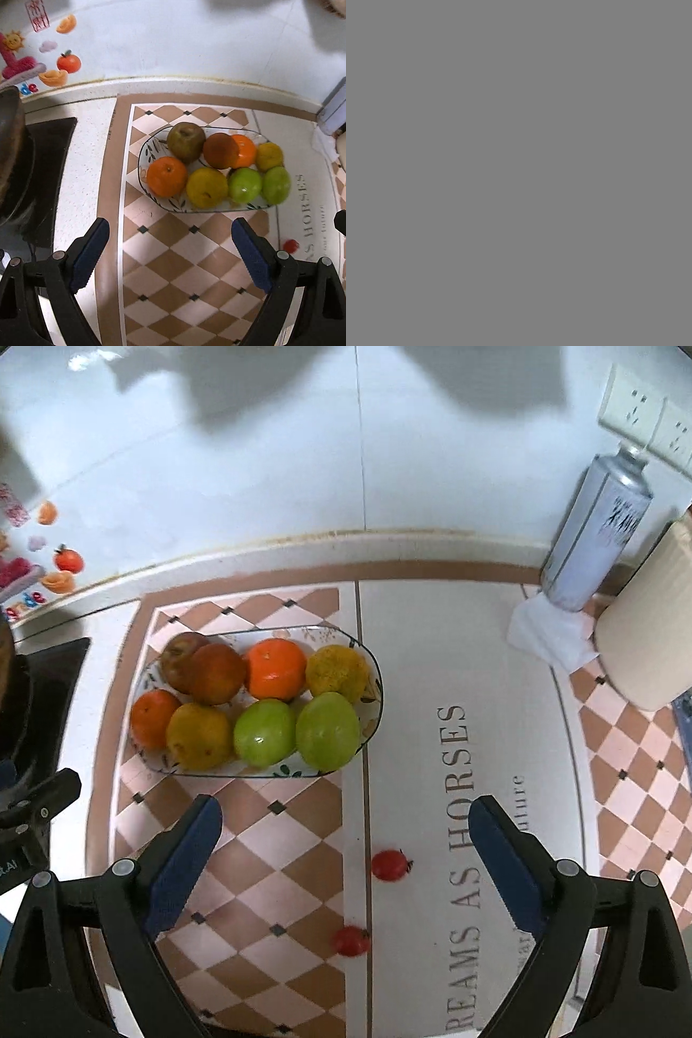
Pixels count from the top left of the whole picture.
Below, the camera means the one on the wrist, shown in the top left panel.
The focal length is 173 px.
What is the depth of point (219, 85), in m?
0.359
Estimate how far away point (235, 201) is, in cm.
25.4
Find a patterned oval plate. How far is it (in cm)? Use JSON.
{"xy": [152, 146], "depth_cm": 30.7}
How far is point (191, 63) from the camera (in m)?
0.316
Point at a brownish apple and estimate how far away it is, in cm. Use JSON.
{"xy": [185, 142], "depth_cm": 26.2}
